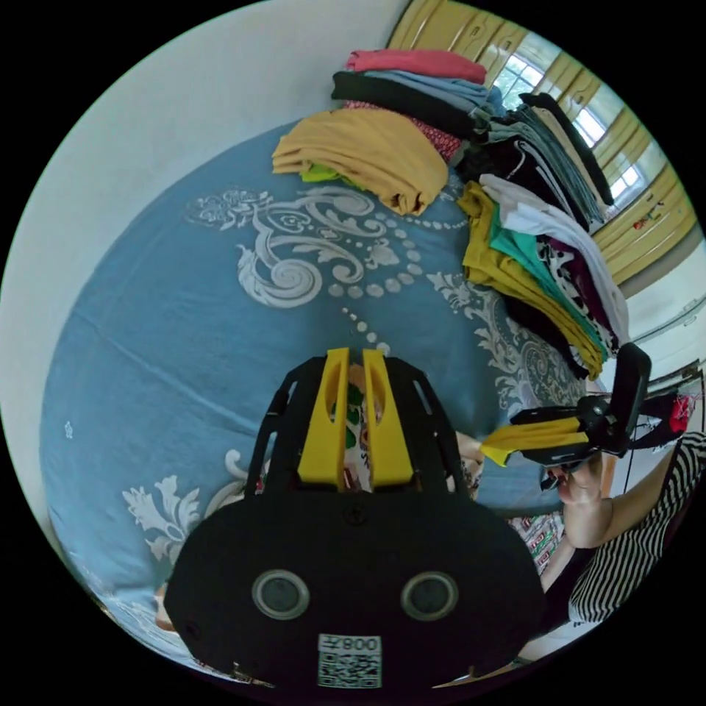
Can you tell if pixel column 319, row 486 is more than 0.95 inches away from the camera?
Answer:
Yes.
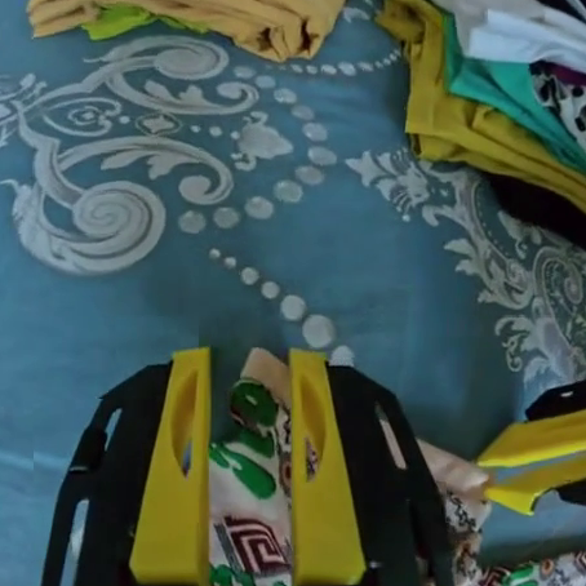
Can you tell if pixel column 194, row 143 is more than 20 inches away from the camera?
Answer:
No.
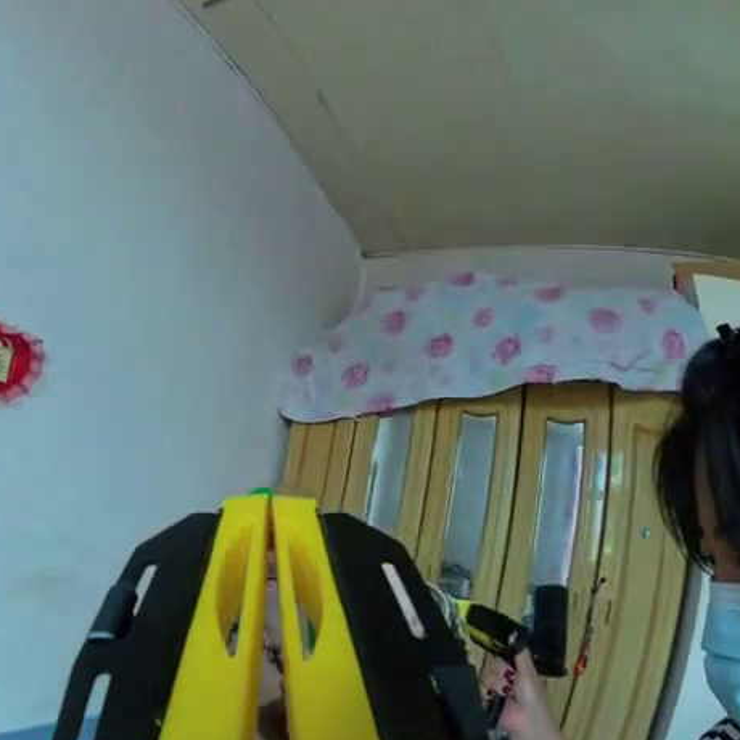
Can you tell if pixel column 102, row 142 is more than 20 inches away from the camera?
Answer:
Yes.
